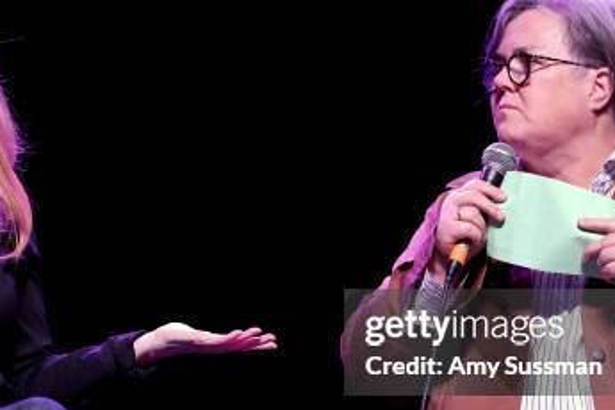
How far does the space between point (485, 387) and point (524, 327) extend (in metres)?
0.14

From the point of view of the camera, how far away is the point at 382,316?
4.84 metres

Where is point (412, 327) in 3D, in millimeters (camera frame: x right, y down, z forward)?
(177, 206, 4785)

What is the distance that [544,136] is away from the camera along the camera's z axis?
4.89 metres

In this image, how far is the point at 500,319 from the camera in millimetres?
4863

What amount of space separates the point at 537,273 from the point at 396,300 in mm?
264

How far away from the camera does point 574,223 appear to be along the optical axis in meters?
4.54

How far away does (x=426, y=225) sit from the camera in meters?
5.01

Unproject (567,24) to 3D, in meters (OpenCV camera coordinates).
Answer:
(0.46, -0.32, 5.00)

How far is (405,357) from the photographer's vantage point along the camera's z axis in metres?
4.84

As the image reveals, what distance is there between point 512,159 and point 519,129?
27cm

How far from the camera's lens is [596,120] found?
4978mm

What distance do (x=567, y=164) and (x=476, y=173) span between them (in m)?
0.22

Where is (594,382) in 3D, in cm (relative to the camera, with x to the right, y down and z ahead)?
(47, 29, 460)

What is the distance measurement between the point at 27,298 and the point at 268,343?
0.71m

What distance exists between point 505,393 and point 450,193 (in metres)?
0.35

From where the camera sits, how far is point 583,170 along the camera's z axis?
495 centimetres

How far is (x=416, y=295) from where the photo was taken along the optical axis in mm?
4789
